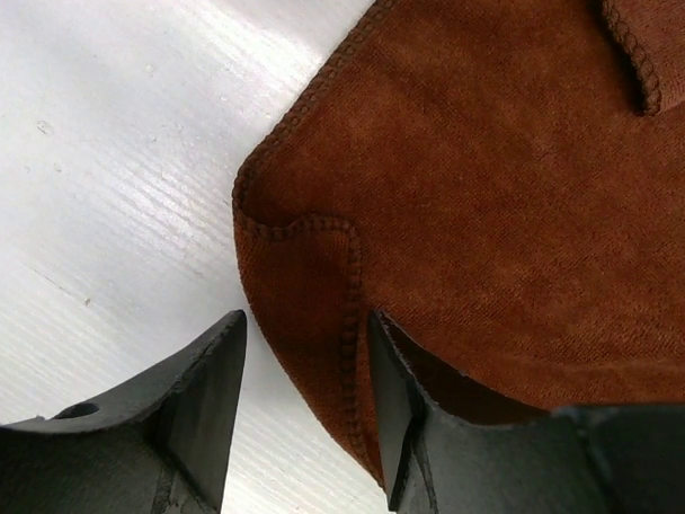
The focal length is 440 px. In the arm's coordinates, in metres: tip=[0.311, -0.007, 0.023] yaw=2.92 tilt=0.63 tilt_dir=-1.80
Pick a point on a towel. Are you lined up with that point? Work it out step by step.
Towel: at (506, 198)
Going straight down, the gripper lands at: (308, 307)
Offset right in the image ~ 0.070 m
Offset up in the image ~ 0.039 m
Image right, in the arm's axes = (cos(yaw), sin(yaw)) = (cos(2.92), sin(2.92)) = (-0.976, 0.220)
Image up, in the arm's axes = (-sin(yaw), cos(yaw)) = (-0.220, -0.976)
Move = offset right * image right + offset up * image up = 0.070 * (-0.976, 0.220) + 0.039 * (-0.220, -0.976) = (-0.077, -0.023) m
Target = tip + move = (0.311, -0.007) + (-0.077, -0.023) = (0.234, -0.030) m
Distance to move = sqrt((-0.077)**2 + (-0.023)**2) = 0.080 m
Lined up (within 0.02 m)? 0.080 >= 0.02, so no
